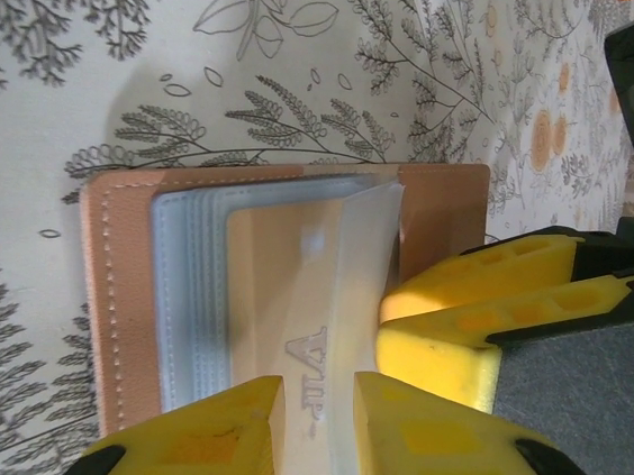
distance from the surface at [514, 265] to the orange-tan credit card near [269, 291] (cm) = 7.8
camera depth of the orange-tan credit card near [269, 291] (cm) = 10.6
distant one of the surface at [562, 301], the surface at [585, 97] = surface at [585, 97]
